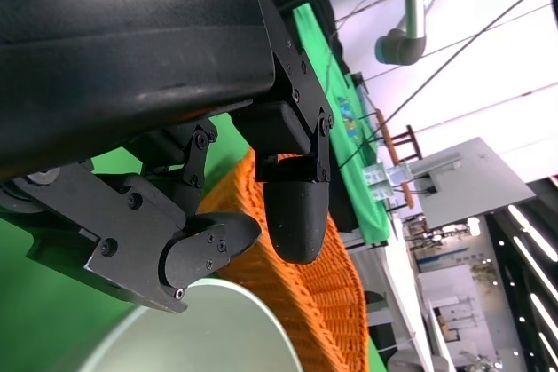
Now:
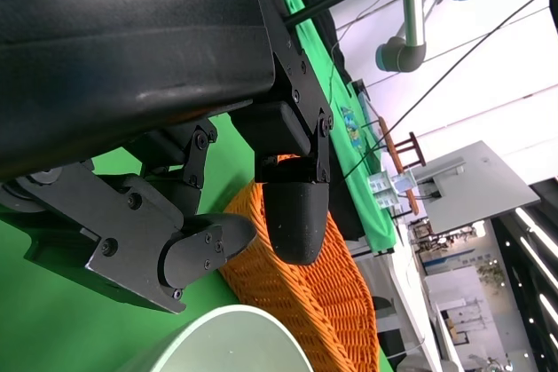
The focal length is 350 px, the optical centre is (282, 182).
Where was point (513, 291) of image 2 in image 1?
[505, 290]
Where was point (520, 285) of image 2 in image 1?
[512, 284]
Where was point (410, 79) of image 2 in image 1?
[408, 72]
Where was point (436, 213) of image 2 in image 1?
[432, 208]
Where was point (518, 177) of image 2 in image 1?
[515, 174]
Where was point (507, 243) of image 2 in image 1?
[501, 243]
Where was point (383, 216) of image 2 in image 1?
[378, 208]
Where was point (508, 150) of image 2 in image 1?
[505, 148]
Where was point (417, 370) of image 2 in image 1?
[408, 365]
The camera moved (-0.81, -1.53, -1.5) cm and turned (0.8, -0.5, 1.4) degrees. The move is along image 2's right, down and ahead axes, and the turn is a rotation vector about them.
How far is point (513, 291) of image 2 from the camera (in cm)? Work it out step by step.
Match in image 1: (505, 290)
Lens distortion: small
With the camera's turn undone = (505, 290) rotated by (-0.8, 0.5, -1.4) degrees = (513, 290)
Parallax in y = 290 - 291 = -1 px, too small to triangulate
Estimated depth ≈ 523.4 cm
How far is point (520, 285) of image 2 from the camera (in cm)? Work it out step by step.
Match in image 1: (512, 284)
Lens distortion: small
With the camera's turn undone = (512, 284) rotated by (-0.8, 0.5, -1.4) degrees = (520, 284)
Parallax in y = 284 - 285 = -1 px, too small to triangulate
Estimated depth ≈ 517.6 cm
